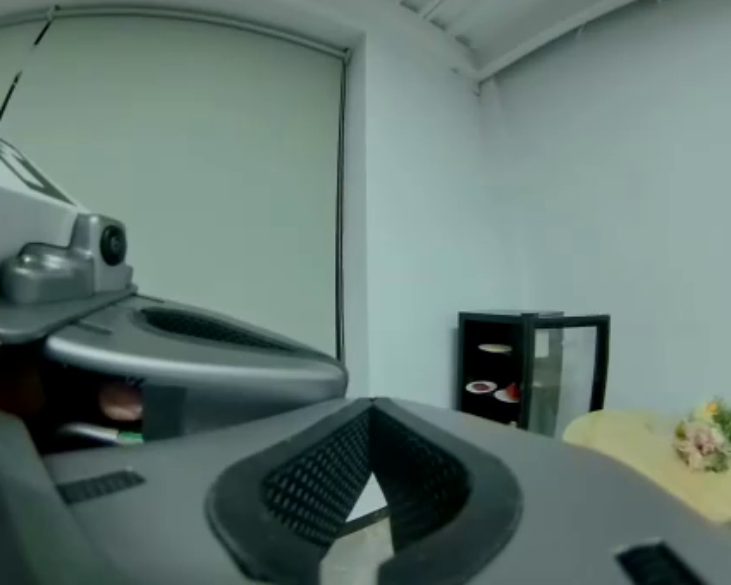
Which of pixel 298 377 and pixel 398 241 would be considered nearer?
pixel 298 377

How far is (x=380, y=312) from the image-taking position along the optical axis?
3.579 ft

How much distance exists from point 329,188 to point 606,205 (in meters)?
1.435

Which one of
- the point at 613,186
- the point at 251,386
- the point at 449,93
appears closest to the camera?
the point at 251,386

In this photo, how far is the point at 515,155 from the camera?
4.640 ft

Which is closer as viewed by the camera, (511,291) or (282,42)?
(282,42)

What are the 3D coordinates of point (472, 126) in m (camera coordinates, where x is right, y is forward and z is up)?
(0.698, 1.436, 1.089)

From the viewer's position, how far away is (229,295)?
0.996m

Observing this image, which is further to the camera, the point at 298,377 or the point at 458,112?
the point at 458,112

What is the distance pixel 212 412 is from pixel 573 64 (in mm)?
2109

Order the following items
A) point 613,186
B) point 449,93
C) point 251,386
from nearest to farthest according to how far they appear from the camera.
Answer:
1. point 251,386
2. point 613,186
3. point 449,93

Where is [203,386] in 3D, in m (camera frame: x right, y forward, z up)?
(-0.045, 0.065, -0.027)

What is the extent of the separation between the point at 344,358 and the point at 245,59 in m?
1.542

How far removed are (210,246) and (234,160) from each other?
0.381 m

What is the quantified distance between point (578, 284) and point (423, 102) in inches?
52.24

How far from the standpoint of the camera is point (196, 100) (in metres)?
0.848

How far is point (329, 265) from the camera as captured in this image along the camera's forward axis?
1201 millimetres

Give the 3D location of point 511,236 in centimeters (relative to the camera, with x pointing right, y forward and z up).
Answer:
(93.7, 149.8, 35.2)

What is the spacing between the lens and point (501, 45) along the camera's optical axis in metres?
1.167

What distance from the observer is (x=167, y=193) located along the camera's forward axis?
0.846 metres

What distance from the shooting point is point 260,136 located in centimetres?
100.8

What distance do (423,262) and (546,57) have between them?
1642mm

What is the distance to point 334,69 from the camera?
3.775 ft
